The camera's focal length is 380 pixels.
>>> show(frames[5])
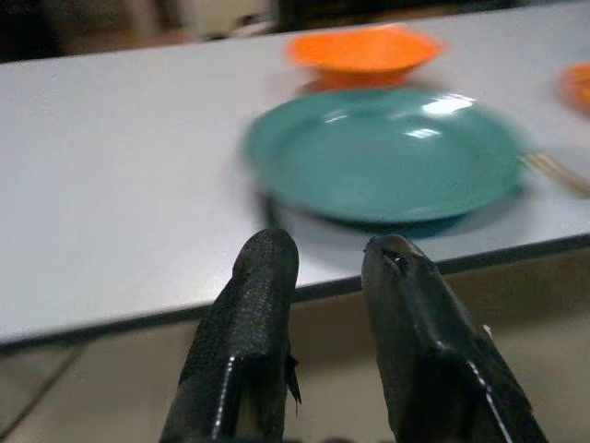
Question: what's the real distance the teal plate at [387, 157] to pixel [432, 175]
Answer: 4.5 cm

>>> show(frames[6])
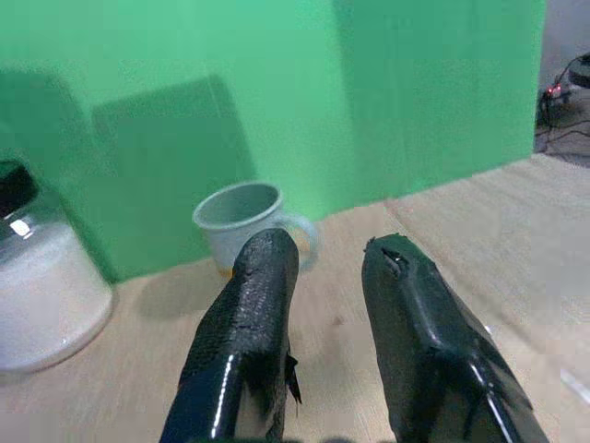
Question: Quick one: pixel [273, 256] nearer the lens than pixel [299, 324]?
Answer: yes

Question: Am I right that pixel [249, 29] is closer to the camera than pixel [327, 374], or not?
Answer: no

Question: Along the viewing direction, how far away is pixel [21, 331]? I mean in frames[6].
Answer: 32.0 cm

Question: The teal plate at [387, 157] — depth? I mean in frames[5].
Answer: 34.0 cm

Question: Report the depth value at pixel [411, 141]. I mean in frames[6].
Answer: 43.5 cm

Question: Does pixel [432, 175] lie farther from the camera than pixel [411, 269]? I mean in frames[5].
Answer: yes

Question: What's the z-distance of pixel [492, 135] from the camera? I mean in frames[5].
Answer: 32.6 cm

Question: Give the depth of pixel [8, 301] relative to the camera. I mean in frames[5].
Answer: 24.8 cm

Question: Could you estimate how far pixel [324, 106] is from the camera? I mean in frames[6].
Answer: 39.3 cm

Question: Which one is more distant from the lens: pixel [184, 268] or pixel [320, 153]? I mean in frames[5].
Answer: pixel [320, 153]

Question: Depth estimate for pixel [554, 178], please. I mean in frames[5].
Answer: 31.1 cm

